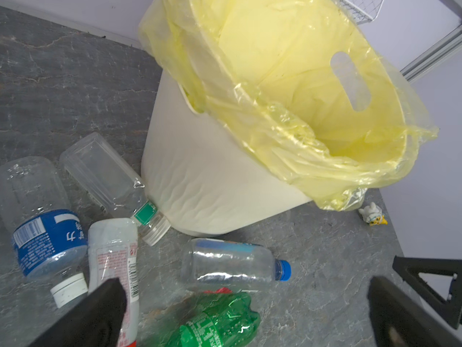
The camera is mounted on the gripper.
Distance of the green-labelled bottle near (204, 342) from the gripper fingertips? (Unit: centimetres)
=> 25.9 centimetres
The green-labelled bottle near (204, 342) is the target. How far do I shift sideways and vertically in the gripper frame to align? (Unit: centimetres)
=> 4.3 centimetres left, 23.2 centimetres down
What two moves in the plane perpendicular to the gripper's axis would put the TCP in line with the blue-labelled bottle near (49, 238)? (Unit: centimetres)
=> 20.4 centimetres left, 10.5 centimetres down
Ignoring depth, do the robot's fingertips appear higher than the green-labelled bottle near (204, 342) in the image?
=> yes
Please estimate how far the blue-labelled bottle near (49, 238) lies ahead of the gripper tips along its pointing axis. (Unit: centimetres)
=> 13.8 centimetres
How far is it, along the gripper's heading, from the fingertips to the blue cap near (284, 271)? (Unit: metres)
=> 0.219 metres
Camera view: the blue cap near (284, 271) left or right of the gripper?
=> right
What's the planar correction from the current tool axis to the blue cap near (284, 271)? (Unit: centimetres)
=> 7.4 centimetres right, 25.7 centimetres down
